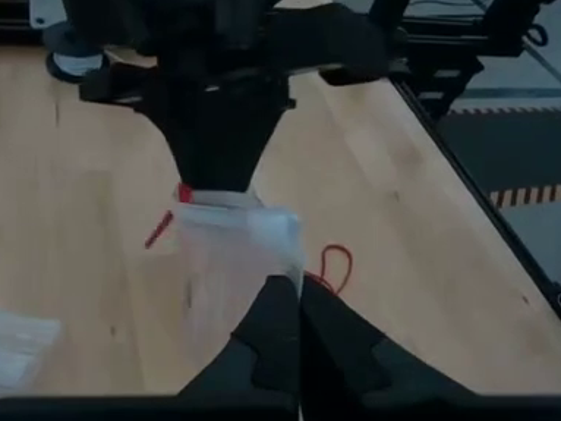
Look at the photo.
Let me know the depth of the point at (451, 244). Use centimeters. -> 47.7 centimeters, roughly.
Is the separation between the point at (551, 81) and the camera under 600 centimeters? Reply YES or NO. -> YES
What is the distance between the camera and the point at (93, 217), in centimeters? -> Around 38.8 centimeters.
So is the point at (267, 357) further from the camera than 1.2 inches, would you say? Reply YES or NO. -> YES
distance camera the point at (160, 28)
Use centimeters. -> Approximately 21.8 centimeters.
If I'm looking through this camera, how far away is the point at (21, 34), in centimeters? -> About 49.8 centimeters.
